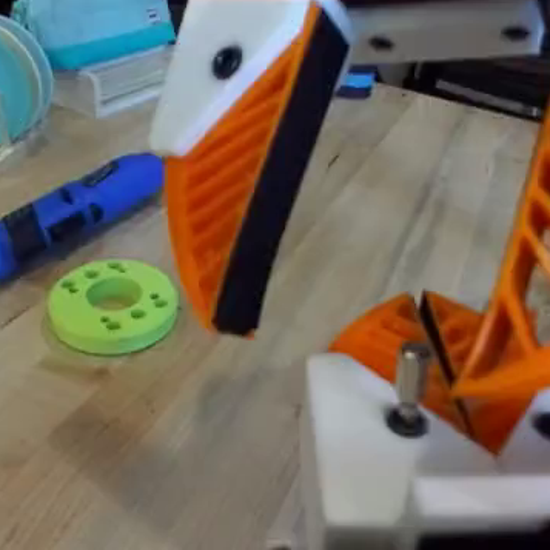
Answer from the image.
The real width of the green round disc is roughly 8.7 cm.
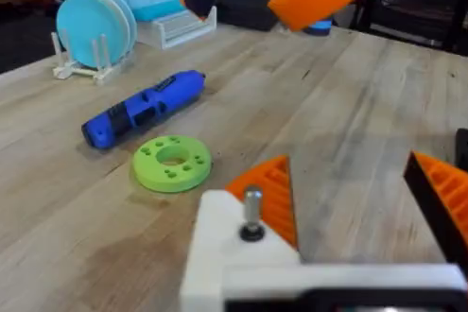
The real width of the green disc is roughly 8.6 cm.
